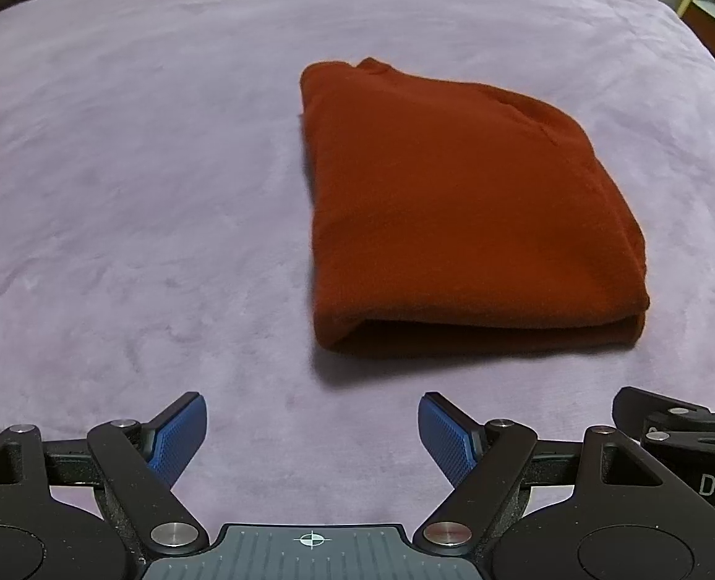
Which is the more distant of pixel <670, 242> and pixel <347, 445>? pixel <670, 242>
How far is the dark red knitted garment at <464, 214> from pixel <568, 428>? 6 inches
Looking at this photo, what's the depth of the dark red knitted garment at <464, 214>? 10 inches
In three-dimensional space, how far apart are pixel <109, 138> and pixel <395, 330>? 13 inches
Is it more than 18 inches from the camera to pixel <568, 428>? Yes or no? no
